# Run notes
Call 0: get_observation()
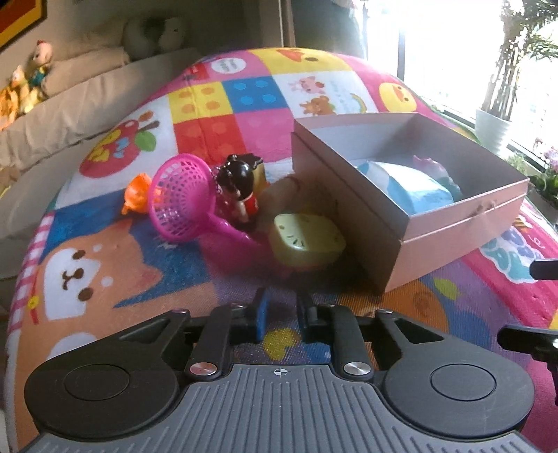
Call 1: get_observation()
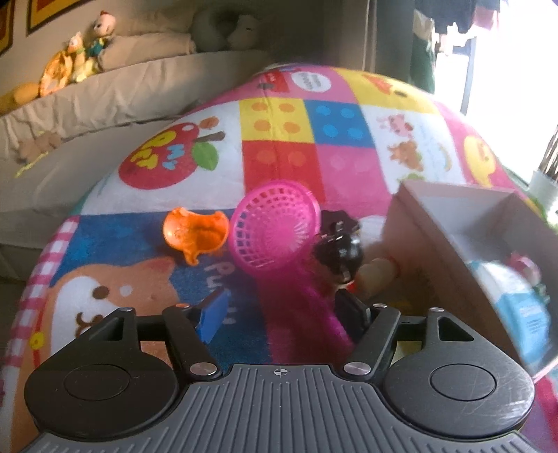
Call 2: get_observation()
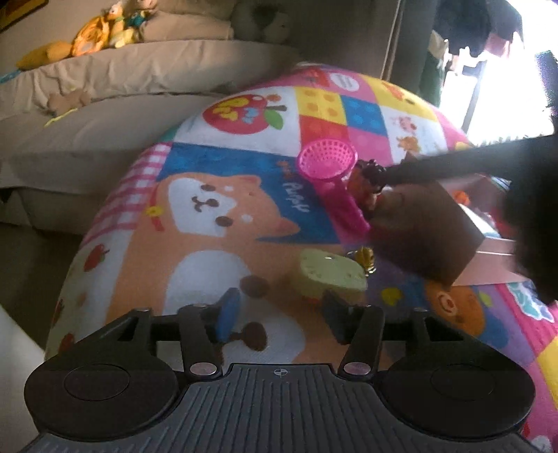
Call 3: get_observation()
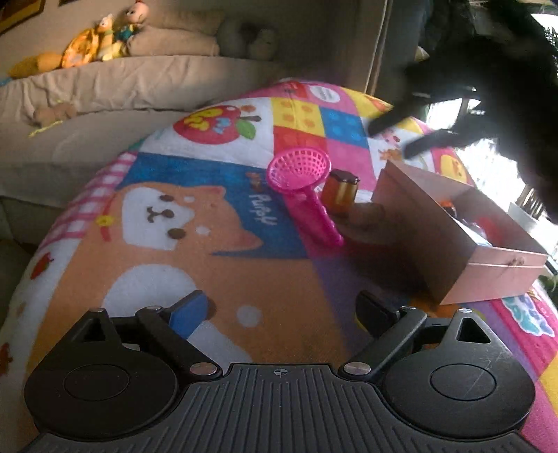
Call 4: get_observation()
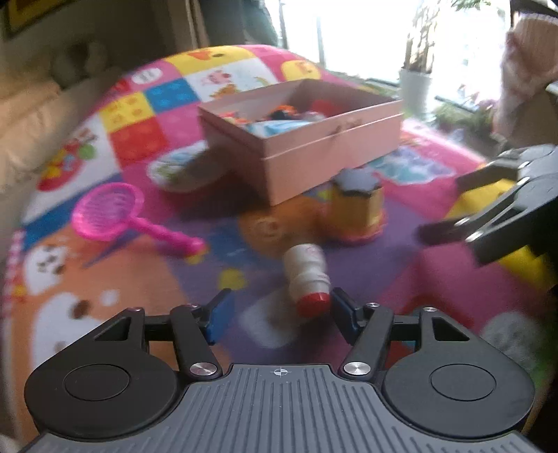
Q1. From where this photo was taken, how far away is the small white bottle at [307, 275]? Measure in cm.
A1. Approx. 14.3 cm.

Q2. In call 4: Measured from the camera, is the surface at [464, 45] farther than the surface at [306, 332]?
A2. Yes.

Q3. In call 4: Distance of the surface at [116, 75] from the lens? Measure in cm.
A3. Approx. 84.8 cm.

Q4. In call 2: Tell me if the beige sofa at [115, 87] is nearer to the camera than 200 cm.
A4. Yes.

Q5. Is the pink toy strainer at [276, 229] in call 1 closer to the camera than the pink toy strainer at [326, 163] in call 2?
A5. Yes.

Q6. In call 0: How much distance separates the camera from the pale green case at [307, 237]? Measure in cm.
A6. Approx. 17.9 cm.

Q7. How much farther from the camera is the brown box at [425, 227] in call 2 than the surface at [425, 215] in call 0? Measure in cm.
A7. 15.1 cm.

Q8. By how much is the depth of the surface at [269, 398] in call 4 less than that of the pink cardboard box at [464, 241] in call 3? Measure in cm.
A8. 12.9 cm.

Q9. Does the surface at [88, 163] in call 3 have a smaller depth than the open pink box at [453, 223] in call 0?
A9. No.

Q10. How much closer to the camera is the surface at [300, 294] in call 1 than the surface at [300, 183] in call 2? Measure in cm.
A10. 14.0 cm.

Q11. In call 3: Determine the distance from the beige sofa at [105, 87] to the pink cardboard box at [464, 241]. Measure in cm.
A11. Approx. 143.5 cm.

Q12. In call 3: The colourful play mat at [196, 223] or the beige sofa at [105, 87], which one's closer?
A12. The colourful play mat.

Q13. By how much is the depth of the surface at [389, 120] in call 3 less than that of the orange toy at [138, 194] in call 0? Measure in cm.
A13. 9.0 cm.

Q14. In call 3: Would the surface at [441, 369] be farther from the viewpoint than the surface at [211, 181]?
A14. No.

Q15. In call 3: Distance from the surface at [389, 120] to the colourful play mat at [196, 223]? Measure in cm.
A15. Approx. 18.8 cm.

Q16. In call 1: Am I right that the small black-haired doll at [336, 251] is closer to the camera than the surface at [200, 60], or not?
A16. Yes.

